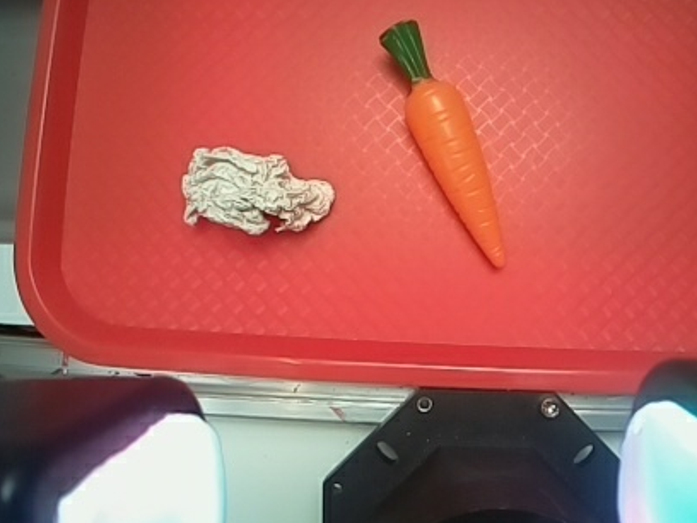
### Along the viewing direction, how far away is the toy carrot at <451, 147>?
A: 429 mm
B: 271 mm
B

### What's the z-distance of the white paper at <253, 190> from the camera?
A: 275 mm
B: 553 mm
A

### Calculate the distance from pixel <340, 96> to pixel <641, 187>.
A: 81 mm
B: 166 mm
B

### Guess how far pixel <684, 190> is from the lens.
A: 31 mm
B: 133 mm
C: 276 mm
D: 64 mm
C

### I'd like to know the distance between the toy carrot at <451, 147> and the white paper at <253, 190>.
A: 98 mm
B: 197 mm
A

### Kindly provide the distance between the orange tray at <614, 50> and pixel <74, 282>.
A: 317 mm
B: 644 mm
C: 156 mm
A

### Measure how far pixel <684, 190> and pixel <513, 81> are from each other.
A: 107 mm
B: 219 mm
A

